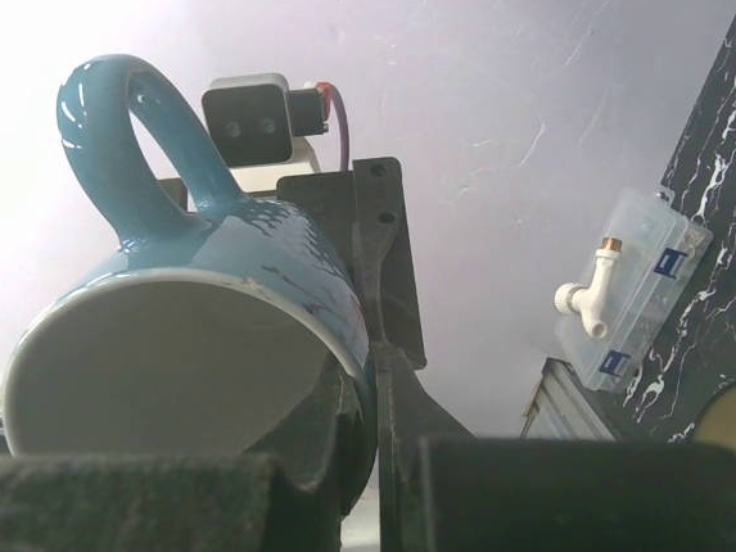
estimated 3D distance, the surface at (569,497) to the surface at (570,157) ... 73.0cm
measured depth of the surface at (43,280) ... 75.7cm
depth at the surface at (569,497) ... 3.1cm
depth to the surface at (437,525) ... 3.2cm
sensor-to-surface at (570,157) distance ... 69.9cm
